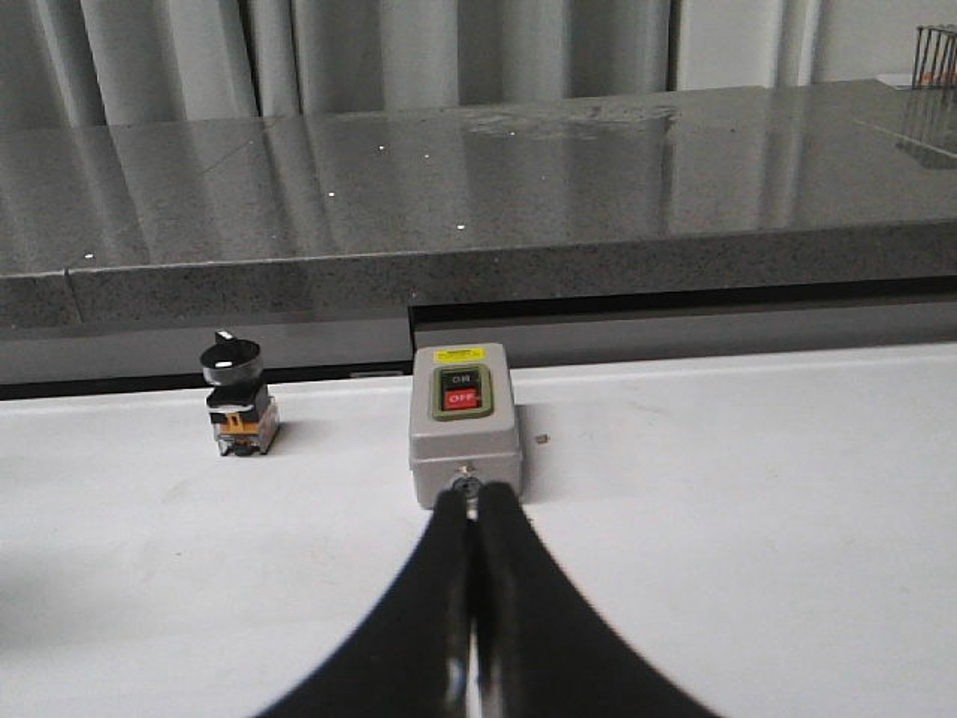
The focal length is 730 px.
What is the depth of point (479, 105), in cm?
101.2
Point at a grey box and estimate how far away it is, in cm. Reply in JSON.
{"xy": [465, 419], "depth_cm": 38.5}
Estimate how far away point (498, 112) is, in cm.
94.2
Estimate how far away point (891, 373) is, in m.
0.493
